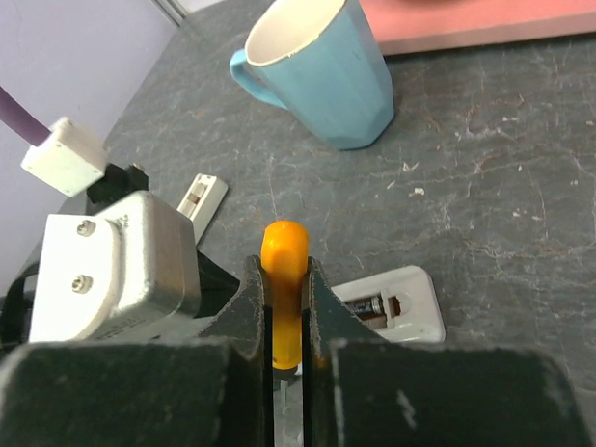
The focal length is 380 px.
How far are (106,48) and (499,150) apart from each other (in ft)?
2.422

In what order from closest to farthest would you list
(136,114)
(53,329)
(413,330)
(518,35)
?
(53,329) → (413,330) → (518,35) → (136,114)

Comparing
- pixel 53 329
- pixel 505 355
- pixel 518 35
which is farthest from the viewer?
pixel 518 35

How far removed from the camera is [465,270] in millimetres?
223

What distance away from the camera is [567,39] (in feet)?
0.847

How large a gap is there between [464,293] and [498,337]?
0.097ft

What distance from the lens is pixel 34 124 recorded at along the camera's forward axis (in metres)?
0.115

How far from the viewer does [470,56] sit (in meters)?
0.298

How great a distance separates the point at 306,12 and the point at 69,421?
0.965 ft

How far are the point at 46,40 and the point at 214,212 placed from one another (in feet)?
1.742

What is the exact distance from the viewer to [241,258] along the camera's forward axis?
13.05 inches

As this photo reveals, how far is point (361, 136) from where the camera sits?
0.294 m

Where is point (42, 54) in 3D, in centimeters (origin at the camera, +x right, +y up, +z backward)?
(-43.9, 29.1, -63.6)

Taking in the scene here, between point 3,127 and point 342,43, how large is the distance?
636 millimetres

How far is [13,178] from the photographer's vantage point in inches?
24.59

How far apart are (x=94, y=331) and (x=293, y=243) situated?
2.45 inches

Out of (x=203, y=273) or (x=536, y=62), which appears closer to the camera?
(x=203, y=273)

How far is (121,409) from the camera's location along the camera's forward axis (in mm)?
30

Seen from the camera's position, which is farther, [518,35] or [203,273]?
[518,35]

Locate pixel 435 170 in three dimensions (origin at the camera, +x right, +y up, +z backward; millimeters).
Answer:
(97, 37, -266)

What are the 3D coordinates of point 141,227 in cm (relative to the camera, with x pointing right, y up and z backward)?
(-4.7, -0.1, -11.2)

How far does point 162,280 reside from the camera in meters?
0.107
